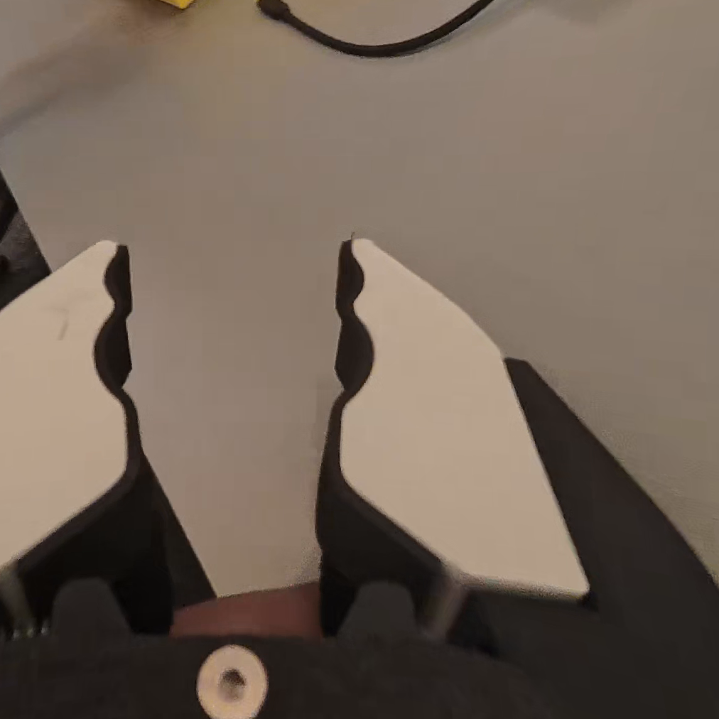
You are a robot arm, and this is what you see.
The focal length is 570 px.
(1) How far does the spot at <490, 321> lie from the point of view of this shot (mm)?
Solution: Roughly 193 millimetres from the viewpoint.
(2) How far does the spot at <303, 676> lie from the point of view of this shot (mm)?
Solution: Roughly 54 millimetres from the viewpoint.
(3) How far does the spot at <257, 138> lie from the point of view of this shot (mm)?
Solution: Roughly 266 millimetres from the viewpoint.
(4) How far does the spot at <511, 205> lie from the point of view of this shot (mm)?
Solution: Roughly 210 millimetres from the viewpoint.
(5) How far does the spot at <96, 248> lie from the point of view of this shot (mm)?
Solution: Roughly 107 millimetres from the viewpoint.
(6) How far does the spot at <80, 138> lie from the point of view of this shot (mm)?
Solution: Roughly 318 millimetres from the viewpoint.
